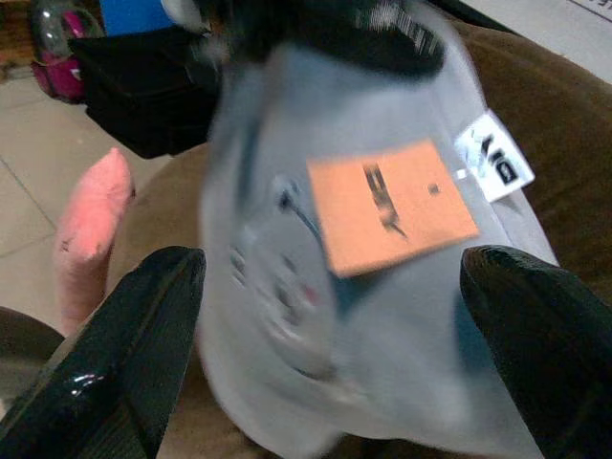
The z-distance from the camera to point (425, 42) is 160 millimetres.
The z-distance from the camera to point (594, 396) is 61 millimetres.
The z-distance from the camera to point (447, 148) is 144 millimetres.
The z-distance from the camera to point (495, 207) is 131 millimetres.
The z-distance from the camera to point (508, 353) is 85 millimetres.
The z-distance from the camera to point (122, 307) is 69 millimetres.
